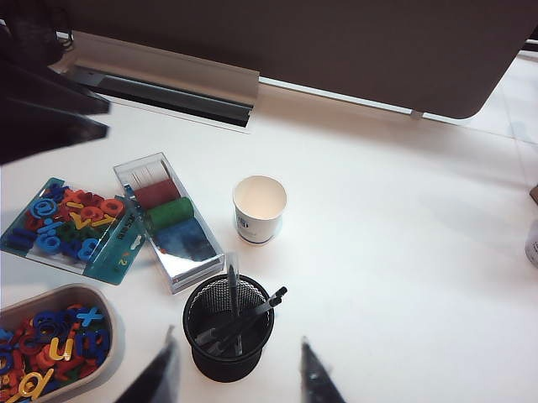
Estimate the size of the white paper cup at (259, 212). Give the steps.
True span ≈ 9.5 cm
Opposite edges: (259, 175), (259, 243)
Apparent span = 243 - 175 = 68 px
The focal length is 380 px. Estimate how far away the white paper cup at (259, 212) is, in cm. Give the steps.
Depth = focal length * true span / apparent span = 380 * 9.5 / 68 = 53.1 cm
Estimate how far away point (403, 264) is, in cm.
55.9
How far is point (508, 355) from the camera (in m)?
0.49
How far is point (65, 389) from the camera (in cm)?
36.9
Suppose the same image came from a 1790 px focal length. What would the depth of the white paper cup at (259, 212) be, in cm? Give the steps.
Depth = focal length * true span / apparent span = 1790 * 9.5 / 68 = 250.1 cm
